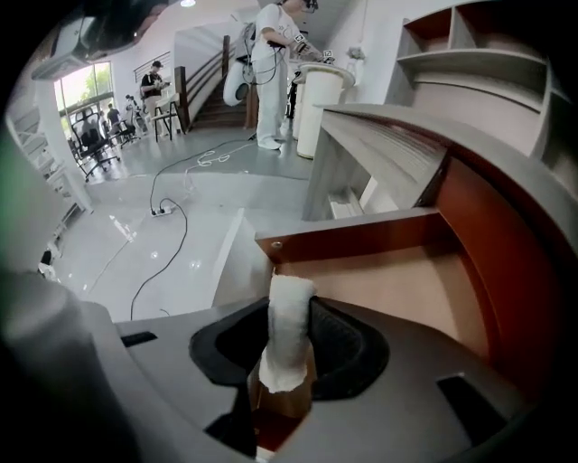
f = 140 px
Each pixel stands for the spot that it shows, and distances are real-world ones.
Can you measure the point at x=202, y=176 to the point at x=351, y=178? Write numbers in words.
Nine hundred sixty-three millimetres.
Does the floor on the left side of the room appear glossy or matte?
The floor appears glossy, with visible reflections of light on its surface.
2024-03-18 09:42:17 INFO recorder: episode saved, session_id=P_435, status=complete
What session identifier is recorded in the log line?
The recorded session identifier is P_435.
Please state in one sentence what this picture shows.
A gripper holds a small white object over an open drawer, with people and furniture visible in the room behind it.
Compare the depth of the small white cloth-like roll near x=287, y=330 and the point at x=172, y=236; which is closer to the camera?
The small white cloth-like roll near x=287, y=330.
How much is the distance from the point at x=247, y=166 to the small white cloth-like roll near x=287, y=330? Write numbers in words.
One thousand five millimetres.
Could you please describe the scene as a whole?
In the foreground, dark gripper fingers hold a soft-looking white object above an open drawer with a reddish-brown interior. Beyond it is a bright room with a pale floor, dark cables, chairs and a staircase. Two people are standing in the background, one of them dressed in light-coloured clothing near a pale rounded container.
